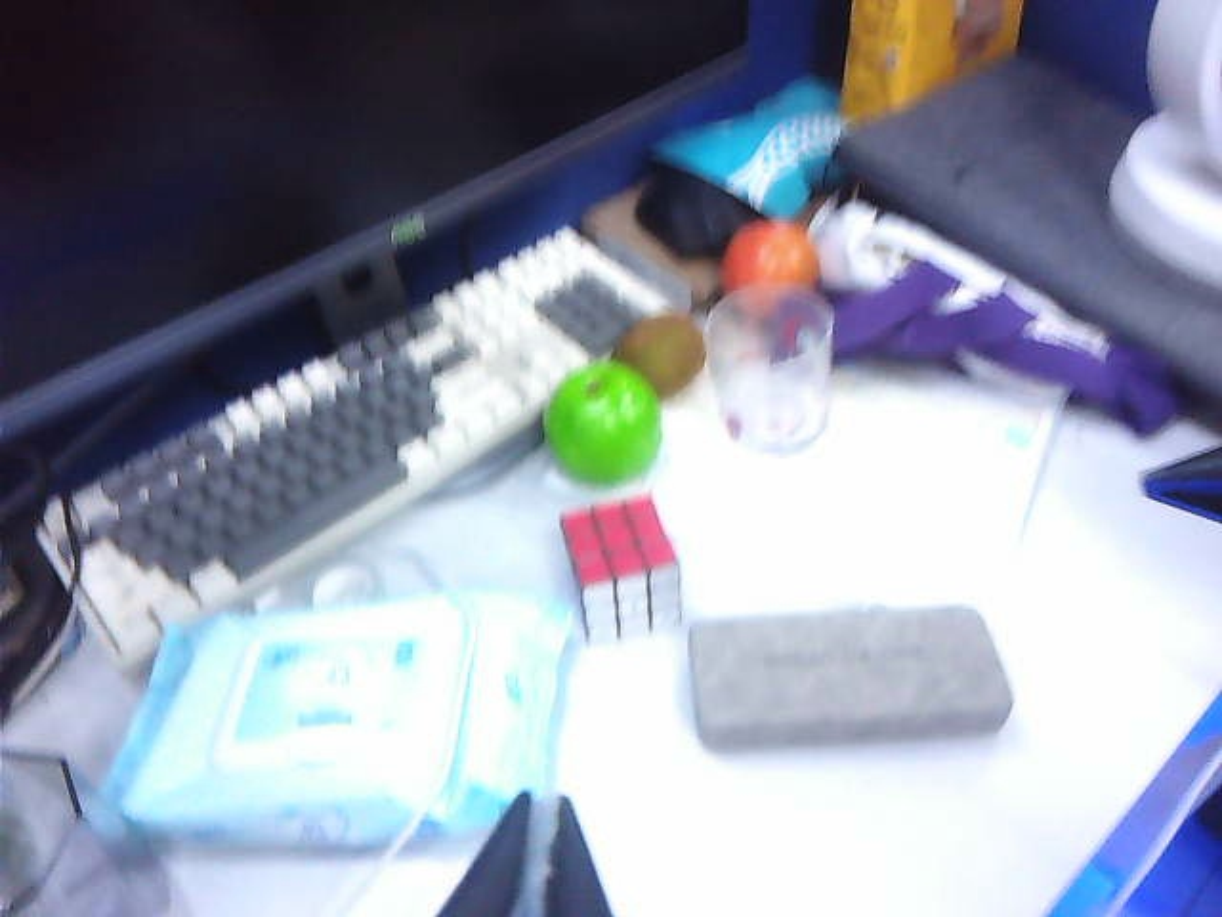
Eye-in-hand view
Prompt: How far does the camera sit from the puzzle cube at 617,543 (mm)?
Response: Estimated at 486 millimeters.

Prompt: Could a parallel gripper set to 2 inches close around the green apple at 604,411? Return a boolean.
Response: false

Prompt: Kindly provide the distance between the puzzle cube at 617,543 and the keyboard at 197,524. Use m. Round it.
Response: Around 0.27 meters.

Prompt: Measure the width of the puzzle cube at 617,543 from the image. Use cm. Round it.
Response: 5 centimeters, roughly.

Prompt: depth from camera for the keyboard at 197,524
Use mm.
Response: Its depth is about 540 millimeters.

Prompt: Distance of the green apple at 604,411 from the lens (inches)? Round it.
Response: Maybe 22 inches.

